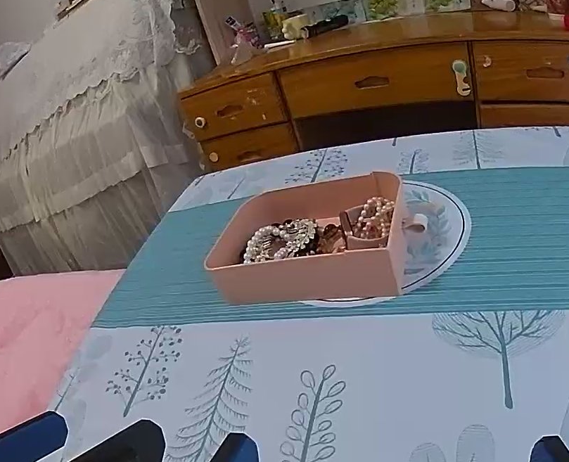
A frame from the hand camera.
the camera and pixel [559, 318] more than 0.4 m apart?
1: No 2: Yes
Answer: 1
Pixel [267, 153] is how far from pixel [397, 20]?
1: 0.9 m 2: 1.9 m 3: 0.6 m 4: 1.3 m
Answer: 3
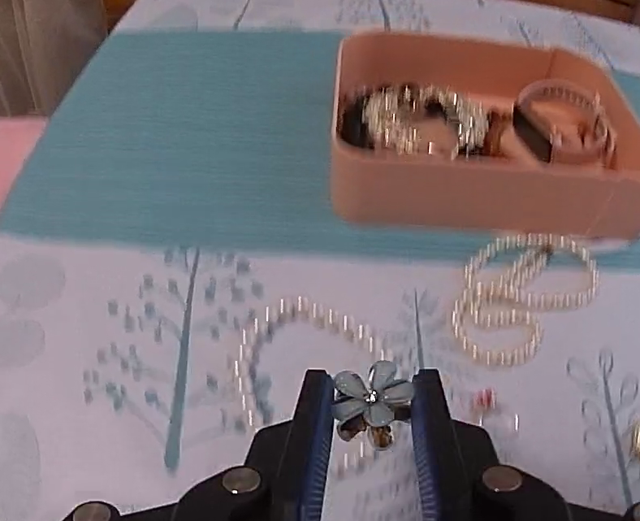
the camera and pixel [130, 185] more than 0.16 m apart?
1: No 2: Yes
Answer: 2
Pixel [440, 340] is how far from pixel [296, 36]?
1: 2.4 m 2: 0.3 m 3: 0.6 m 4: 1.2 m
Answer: 2
